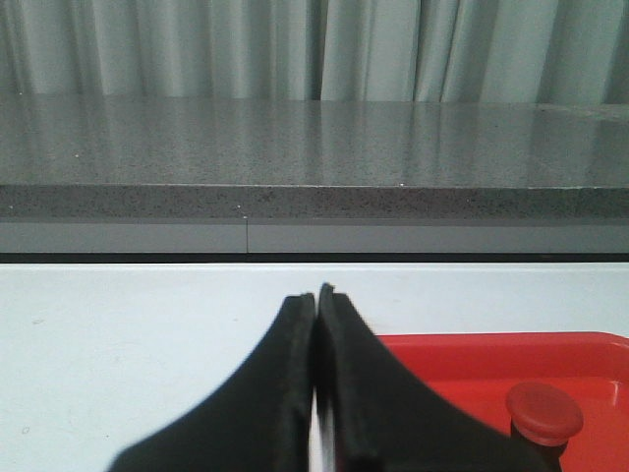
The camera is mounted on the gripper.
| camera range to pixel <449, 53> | 109.4 centimetres |
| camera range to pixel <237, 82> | 109.9 centimetres |
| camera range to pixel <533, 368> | 38.8 centimetres |
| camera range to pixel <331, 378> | 8.9 centimetres |
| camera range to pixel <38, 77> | 107.5 centimetres |
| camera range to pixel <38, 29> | 104.3 centimetres |
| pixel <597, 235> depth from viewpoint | 57.6 centimetres |
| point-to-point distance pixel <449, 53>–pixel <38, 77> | 91.7 centimetres |
